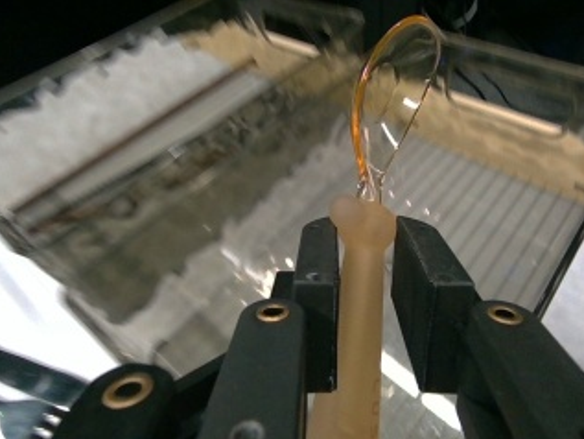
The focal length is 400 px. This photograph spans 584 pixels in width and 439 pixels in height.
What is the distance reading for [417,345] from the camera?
0.075 meters

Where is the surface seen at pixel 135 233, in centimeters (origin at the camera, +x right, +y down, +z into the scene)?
(-8.2, 0.7, 21.8)

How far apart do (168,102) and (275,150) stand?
0.159m

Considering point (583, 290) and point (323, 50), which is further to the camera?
point (323, 50)

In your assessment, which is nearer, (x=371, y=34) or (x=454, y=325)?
(x=454, y=325)

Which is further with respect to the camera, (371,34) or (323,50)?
(371,34)

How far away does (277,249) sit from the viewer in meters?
0.258

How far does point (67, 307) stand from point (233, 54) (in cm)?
27.3

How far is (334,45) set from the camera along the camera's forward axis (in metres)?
0.264

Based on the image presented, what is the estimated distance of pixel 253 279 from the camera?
246mm

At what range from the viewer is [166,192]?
0.222 m

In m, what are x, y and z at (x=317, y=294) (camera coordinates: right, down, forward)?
(0.005, 0.013, 0.070)

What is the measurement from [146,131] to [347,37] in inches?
7.56

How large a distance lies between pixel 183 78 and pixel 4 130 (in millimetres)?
145

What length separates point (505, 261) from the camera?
223 millimetres

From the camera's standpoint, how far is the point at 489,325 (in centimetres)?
6.1

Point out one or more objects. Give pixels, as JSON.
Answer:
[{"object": "pale handle", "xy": [363, 303]}]

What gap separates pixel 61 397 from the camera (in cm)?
21.7
